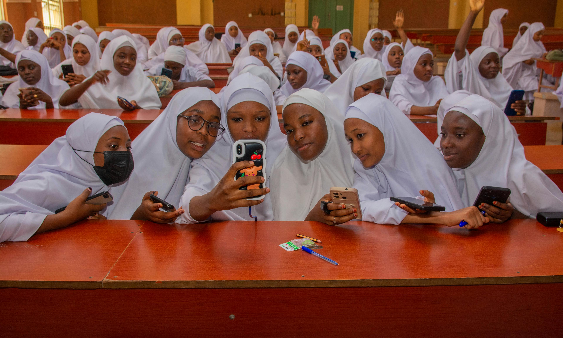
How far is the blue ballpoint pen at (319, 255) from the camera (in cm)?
134.3
